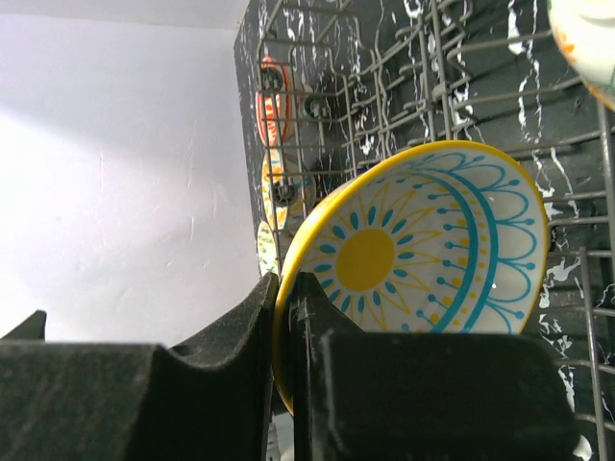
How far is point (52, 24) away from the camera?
2.601ft

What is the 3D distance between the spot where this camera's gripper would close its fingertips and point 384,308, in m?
0.06

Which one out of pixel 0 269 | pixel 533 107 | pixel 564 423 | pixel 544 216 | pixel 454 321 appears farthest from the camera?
pixel 0 269

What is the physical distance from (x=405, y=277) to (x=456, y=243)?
2.9cm

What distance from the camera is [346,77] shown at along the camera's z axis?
41.3 centimetres

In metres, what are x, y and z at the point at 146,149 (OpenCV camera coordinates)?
(-0.375, -0.197, 0.874)

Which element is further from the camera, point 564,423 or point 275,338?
point 275,338

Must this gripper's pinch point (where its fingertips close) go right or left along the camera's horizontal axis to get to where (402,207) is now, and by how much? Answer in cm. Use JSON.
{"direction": "right", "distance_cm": 5.0}

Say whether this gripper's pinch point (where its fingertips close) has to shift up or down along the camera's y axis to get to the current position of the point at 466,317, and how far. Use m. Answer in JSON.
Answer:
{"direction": "down", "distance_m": 0.024}

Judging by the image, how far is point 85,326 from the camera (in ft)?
2.80

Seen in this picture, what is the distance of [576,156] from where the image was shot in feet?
0.64

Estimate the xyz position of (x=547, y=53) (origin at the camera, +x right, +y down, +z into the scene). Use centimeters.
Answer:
(12.9, -9.8, 20.2)

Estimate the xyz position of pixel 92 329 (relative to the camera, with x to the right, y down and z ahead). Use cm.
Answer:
(-49.5, 22.0, 86.0)

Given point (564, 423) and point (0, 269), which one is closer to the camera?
point (564, 423)

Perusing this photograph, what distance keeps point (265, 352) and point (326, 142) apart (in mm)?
401

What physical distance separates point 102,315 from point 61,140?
0.40 meters

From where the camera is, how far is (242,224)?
96.4 centimetres

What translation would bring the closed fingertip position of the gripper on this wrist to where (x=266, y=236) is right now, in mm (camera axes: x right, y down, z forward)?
(-60, -12, 469)

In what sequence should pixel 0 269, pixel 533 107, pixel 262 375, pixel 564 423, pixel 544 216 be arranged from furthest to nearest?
pixel 0 269 > pixel 533 107 > pixel 544 216 > pixel 262 375 > pixel 564 423

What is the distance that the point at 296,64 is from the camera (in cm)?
54.8

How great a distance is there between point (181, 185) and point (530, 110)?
2.681 ft

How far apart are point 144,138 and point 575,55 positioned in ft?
2.91

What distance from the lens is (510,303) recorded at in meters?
0.17

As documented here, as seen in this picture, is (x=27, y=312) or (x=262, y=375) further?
(x=27, y=312)

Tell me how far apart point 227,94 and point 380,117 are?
67.4 cm

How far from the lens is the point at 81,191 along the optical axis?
32.87 inches

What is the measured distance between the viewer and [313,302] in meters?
0.10
